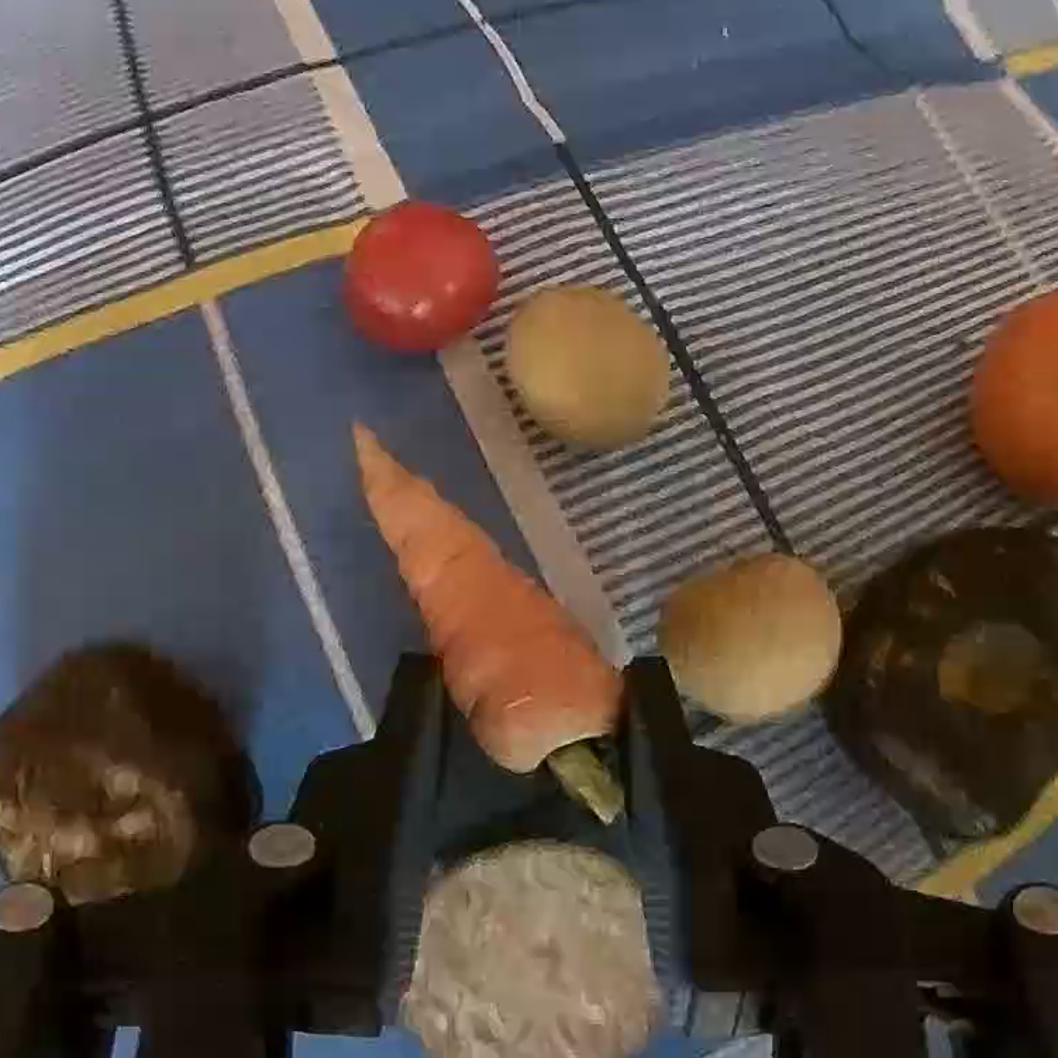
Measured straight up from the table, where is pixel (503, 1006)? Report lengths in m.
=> 0.026 m
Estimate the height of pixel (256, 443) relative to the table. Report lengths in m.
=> 0.000 m
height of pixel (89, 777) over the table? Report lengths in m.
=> 0.022 m
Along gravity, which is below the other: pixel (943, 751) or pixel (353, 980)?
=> pixel (943, 751)
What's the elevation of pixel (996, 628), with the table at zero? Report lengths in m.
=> 0.026 m
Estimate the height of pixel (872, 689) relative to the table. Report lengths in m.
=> 0.017 m
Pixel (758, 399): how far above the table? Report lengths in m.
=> 0.000 m
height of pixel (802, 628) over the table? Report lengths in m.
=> 0.020 m
